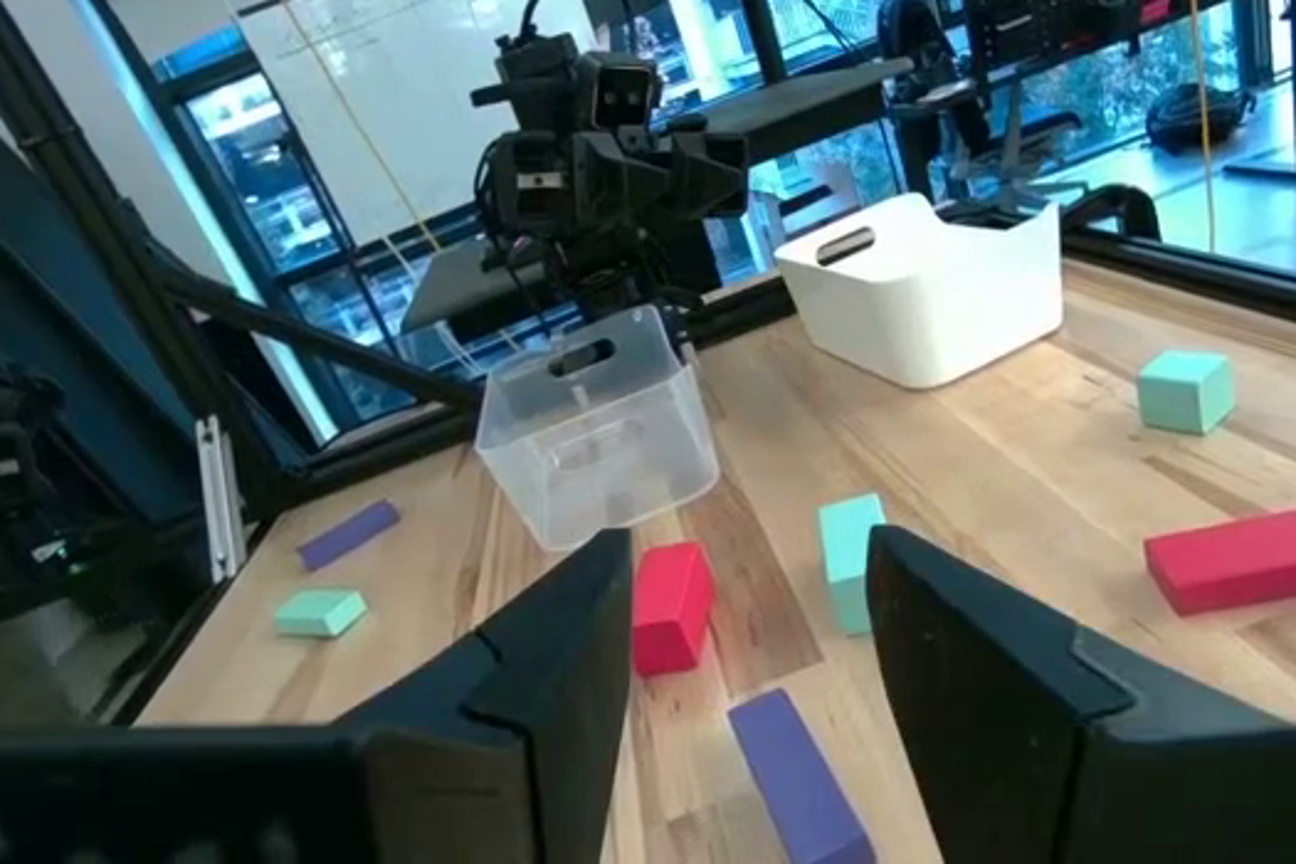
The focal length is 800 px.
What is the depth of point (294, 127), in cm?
270.8
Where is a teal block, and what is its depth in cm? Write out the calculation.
Pixel: (847, 519)
Opposite edges: (852, 499), (852, 633)
Size in the image = 633 - 499 = 134 px
Actual size: about 6.3 cm
Depth = focal length * actual size / size in the image = 800 * 6.3 / 134 = 37.6 cm
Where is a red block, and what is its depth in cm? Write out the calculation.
Pixel: (1275, 556)
Opposite edges: (1248, 520), (1261, 600)
Size in the image = sqrt((1261 - 1248)^2 + (600 - 520)^2) = 81 px
Actual size: about 3.1 cm
Depth = focal length * actual size / size in the image = 800 * 3.1 / 81 = 30.6 cm
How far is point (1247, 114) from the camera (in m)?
3.33
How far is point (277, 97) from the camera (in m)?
2.67
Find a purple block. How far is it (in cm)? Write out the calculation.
Pixel: (808, 810)
Opposite edges: (765, 804), (830, 772)
Size in the image = sqrt((830 - 765)^2 + (804 - 772)^2) = 72 px
Actual size: about 2.4 cm
Depth = focal length * actual size / size in the image = 800 * 2.4 / 72 = 26.7 cm
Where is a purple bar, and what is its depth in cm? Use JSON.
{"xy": [376, 519], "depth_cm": 63.0}
